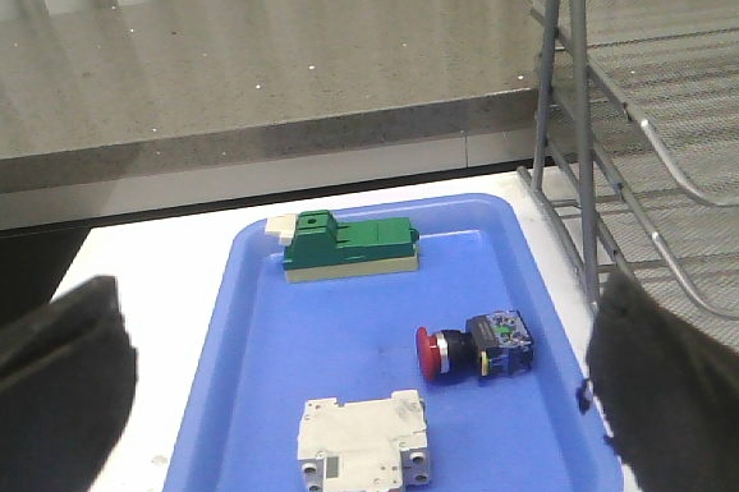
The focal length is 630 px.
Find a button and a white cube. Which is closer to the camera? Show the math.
Button: at (477, 346), depth ~ 42.7 cm
White cube: at (362, 449), depth ~ 36.2 cm
Depths: 36.2 < 42.7
Closer: white cube
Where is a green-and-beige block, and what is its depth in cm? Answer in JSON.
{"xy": [349, 248], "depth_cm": 54.2}
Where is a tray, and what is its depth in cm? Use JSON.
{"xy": [255, 329], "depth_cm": 51.3}
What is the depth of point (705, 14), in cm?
57.6
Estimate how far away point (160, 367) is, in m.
0.495
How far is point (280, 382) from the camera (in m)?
0.461
